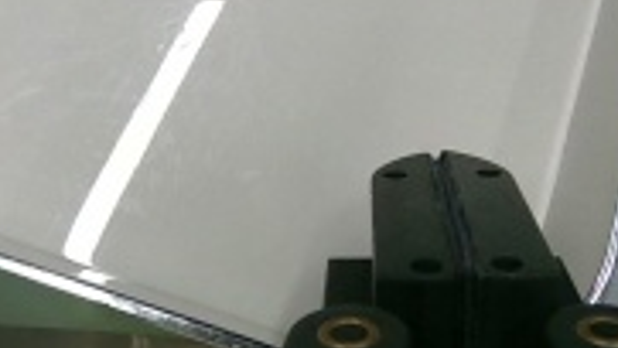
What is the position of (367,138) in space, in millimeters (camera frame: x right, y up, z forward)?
(11, 6, 133)

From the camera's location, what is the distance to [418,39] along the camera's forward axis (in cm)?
14.3

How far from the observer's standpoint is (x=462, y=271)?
8.4 centimetres

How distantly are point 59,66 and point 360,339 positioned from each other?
89 millimetres

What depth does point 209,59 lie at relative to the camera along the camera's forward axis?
14.1 centimetres

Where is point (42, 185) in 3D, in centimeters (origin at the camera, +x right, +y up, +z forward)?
(-4.4, -0.2, 12.9)

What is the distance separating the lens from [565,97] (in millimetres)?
136

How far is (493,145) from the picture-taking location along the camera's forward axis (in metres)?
0.13

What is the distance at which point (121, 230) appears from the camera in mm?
124

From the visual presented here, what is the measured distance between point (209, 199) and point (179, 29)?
0.121 feet

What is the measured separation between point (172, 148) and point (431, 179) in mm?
48

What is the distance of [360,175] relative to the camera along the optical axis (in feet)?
0.42

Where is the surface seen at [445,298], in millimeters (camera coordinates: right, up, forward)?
(15, -14, 81)

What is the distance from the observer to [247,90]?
0.14 m

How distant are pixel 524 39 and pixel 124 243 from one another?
3.27 inches

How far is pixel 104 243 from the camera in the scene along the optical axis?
0.12 meters
